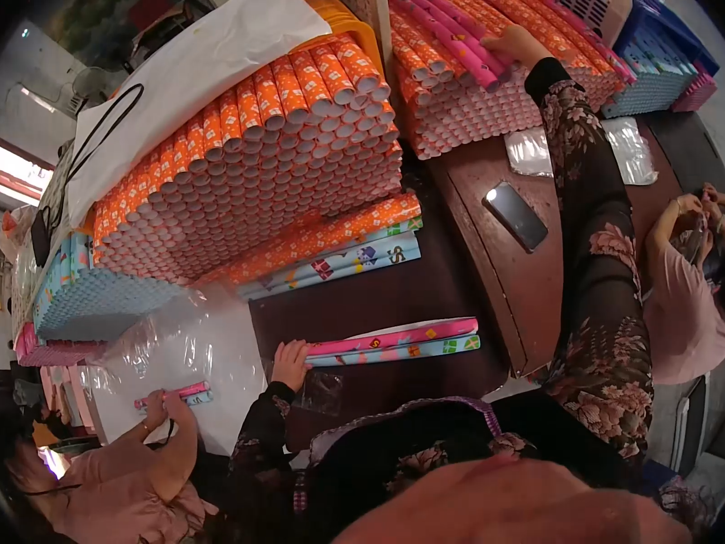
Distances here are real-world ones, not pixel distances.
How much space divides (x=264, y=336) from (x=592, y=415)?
0.70m

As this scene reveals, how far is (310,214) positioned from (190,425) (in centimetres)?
70.6

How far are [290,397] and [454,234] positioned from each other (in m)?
0.57

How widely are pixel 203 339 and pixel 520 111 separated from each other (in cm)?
102.8

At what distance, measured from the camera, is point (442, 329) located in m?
0.59

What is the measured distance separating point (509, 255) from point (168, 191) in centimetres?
64.0

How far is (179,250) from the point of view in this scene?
49.3 centimetres

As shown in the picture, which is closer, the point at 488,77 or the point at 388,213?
the point at 488,77

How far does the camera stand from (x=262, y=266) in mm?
603

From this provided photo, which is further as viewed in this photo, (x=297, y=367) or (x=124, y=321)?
(x=124, y=321)

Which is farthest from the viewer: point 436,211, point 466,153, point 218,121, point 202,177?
point 436,211

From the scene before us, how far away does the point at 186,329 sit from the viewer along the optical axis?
2.352ft

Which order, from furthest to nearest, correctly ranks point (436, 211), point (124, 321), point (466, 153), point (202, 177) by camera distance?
point (124, 321), point (436, 211), point (466, 153), point (202, 177)

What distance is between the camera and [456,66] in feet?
1.10

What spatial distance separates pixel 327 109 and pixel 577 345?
362 mm

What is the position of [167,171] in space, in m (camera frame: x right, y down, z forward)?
(-0.274, -0.141, 0.300)

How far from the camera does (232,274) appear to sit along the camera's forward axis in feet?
1.99

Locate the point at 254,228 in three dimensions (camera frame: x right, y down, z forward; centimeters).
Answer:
(-22.6, -9.0, 54.8)

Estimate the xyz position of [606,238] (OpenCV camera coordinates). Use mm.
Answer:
(215, -30, 175)

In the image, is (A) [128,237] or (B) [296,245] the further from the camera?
(B) [296,245]

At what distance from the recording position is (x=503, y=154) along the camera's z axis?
1.835 ft

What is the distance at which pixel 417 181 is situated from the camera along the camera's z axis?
0.69 metres

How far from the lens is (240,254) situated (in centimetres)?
64.4
